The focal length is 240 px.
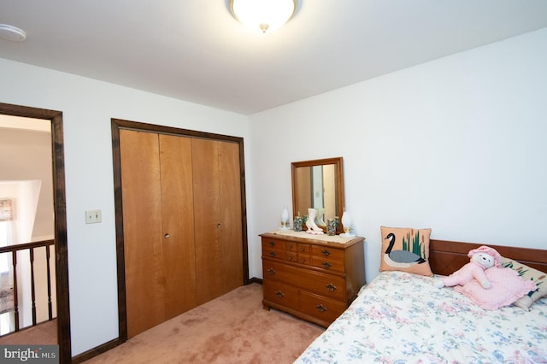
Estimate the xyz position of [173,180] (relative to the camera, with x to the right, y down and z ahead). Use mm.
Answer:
(-1107, -14, 2678)

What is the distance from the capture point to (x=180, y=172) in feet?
9.03

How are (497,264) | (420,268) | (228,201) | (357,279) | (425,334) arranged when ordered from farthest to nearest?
(228,201) > (357,279) > (420,268) > (497,264) > (425,334)

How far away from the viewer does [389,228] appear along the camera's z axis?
2191 millimetres

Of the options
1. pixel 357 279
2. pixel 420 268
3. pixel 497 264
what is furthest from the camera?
pixel 357 279

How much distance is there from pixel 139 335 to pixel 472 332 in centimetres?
265

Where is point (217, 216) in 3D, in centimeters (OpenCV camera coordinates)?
(-72, 44, 312)

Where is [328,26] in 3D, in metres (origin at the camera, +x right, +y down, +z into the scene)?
(0.35, -0.99, 1.55)

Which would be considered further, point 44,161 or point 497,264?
point 44,161

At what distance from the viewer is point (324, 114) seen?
2.73m

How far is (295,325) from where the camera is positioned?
2.37m

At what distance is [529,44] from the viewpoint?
1722 millimetres

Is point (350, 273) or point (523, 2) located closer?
point (523, 2)

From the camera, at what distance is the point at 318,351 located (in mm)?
1138

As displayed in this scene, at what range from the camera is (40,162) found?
3.62 metres

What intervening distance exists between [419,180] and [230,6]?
1981mm

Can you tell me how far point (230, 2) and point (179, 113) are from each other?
1710 millimetres

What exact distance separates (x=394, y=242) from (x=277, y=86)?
1852mm

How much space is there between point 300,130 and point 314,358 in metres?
2.34

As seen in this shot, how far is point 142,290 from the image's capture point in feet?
7.90

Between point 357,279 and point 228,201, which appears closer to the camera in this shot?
point 357,279

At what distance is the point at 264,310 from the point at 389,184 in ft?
6.17

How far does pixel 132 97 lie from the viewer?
7.88 feet
